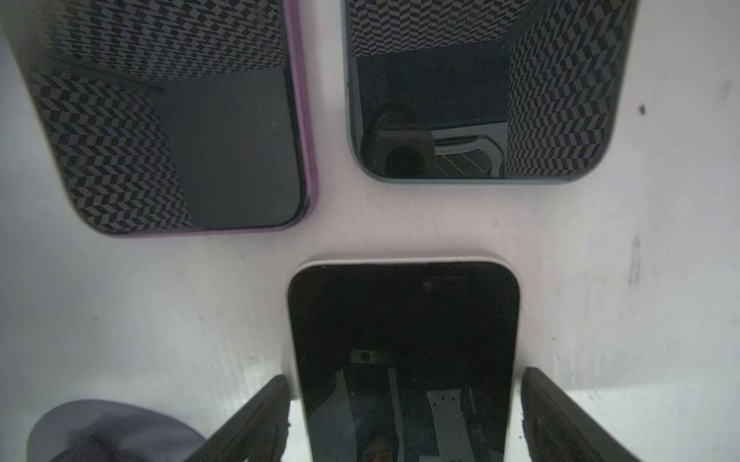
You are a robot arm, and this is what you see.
- Pick the farther one: the spot at 207,429 or the spot at 174,69.
- The more distant is the spot at 207,429.
- Pick the farther one: the spot at 574,29 or the spot at 154,267.
- The more distant is the spot at 154,267.
- Please report the distance between the lens and the spot at 98,236.
- 82 mm or so.
- depth of the spot at 394,81
- Estimated at 67 mm.
- What is the depth value of the spot at 390,24?
- Looks like 63 mm.
